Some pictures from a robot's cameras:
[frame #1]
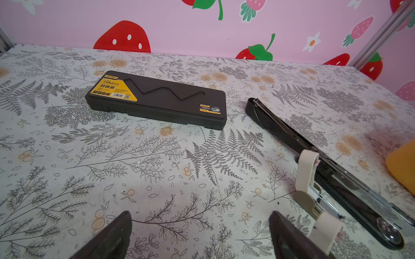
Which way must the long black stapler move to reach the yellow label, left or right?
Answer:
left
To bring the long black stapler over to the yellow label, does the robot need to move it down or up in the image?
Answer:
up
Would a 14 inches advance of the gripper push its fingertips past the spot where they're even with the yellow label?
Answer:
yes
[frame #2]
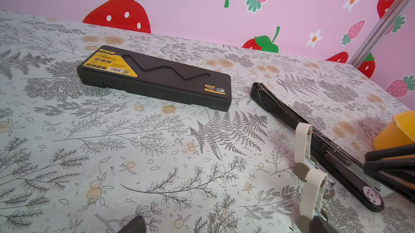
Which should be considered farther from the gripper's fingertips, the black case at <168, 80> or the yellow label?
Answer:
the yellow label
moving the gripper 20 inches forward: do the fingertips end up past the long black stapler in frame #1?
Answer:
yes
